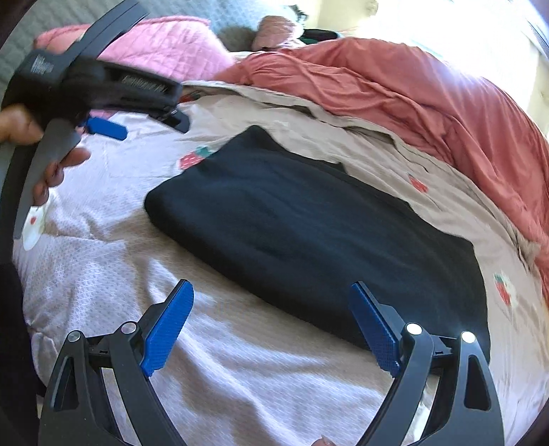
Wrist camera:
Question: Which is nearest the camera out of the black garment seen at 309,234 and the rumpled salmon duvet seen at 415,96?
Answer: The black garment.

Question: What's the range from the camera to point 232,172?
Answer: 0.241 m.

Question: Determine the distance from the beige strawberry-print bedspread seen at 238,365 to the rumpled salmon duvet seen at 415,96.
Answer: 0.700 m.

Question: Looking at this photo, what's the depth of point 315,143?
Answer: 0.381 m.

Question: Estimate the camera's range to point 350,155.
Answer: 0.388 m.

Question: I want to know how far the beige strawberry-print bedspread seen at 238,365 is from the camera.
Answer: 0.125 m.

Question: Range to point 99,299?
Answer: 0.128 m.

Question: Point 449,144 is how far from the black garment seen at 309,234?
Answer: 0.602 m.

